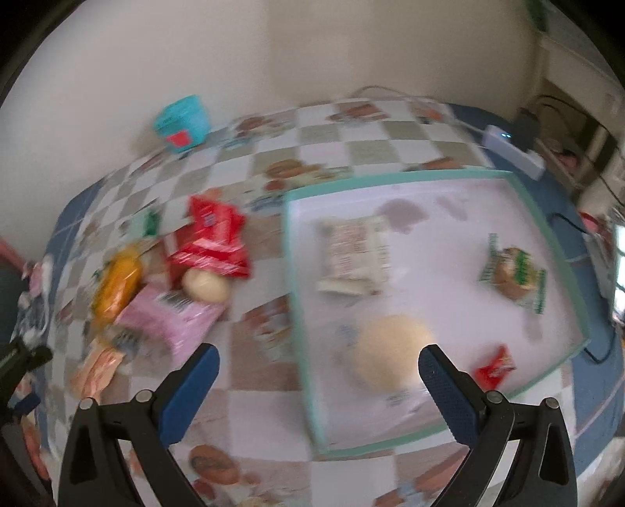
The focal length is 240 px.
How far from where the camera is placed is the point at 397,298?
0.197 meters

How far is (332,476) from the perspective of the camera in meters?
0.140

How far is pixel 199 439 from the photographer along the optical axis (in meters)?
0.160

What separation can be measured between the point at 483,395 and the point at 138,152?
26.60 inches

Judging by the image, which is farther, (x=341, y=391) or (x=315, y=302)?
(x=315, y=302)

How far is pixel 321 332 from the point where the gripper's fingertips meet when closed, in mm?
64

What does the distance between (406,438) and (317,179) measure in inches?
10.90

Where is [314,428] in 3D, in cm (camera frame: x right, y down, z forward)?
(-0.2, 10.3, 13.8)

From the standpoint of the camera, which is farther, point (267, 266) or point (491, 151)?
point (491, 151)

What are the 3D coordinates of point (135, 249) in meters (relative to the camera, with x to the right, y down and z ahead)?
(-0.209, -0.029, 0.219)

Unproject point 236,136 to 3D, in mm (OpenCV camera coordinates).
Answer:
(-140, -241, 352)

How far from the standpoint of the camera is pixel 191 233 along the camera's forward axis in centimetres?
18.6

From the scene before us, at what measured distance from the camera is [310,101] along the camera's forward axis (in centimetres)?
37.3

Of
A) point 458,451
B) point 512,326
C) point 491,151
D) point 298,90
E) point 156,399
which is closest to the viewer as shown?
point 156,399

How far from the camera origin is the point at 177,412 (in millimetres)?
63

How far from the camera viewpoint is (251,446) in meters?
0.157

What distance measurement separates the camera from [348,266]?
7.63 inches

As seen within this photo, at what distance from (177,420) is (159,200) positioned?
359 mm

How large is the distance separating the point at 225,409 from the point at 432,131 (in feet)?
1.499

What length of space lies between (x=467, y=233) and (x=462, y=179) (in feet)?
0.238

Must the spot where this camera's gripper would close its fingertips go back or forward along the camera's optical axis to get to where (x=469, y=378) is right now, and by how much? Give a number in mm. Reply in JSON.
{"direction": "back", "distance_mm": 59}

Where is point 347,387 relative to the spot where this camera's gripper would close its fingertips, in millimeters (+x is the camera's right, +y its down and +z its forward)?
(23, 51, 42)

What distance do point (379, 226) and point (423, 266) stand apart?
5.8cm

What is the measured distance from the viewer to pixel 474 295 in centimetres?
18.8

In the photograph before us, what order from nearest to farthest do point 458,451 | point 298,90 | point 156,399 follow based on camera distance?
1. point 156,399
2. point 458,451
3. point 298,90

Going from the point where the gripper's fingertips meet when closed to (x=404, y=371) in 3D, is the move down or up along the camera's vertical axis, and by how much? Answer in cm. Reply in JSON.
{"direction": "down", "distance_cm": 2.2}
